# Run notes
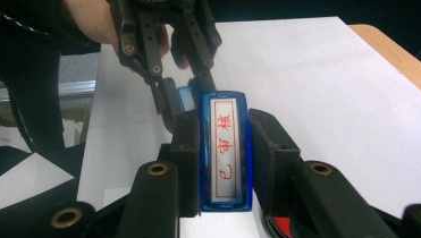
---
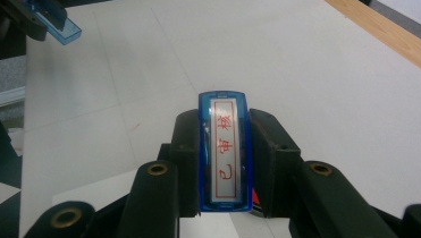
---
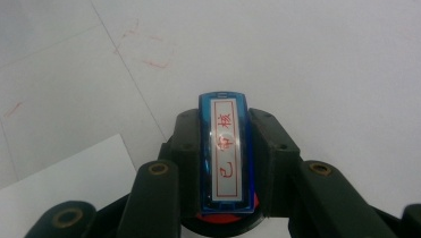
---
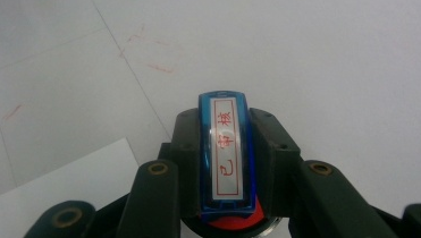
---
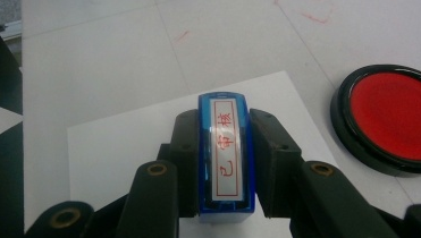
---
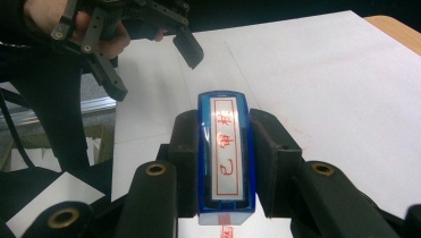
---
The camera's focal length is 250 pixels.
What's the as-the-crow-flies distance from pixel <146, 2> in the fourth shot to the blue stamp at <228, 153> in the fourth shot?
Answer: 17.3 cm
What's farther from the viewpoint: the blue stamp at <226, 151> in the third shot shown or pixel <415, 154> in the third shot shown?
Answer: pixel <415, 154> in the third shot shown
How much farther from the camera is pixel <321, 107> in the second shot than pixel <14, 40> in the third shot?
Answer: 11.2 cm
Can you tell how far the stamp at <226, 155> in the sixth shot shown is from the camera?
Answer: 8.5 cm
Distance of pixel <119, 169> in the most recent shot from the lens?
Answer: 28.1 cm
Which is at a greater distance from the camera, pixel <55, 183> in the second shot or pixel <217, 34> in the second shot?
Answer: pixel <217, 34> in the second shot
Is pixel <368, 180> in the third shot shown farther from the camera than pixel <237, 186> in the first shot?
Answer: yes
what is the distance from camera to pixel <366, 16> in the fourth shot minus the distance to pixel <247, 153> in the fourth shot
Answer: 12.8 cm
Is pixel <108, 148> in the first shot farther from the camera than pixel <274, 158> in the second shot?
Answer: yes
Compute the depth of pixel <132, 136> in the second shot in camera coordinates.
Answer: 26.4 cm
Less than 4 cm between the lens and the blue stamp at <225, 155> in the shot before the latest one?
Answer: no
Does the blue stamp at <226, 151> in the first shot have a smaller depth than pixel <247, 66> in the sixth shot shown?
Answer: yes
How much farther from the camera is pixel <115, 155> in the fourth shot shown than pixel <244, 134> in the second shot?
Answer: 5.8 cm
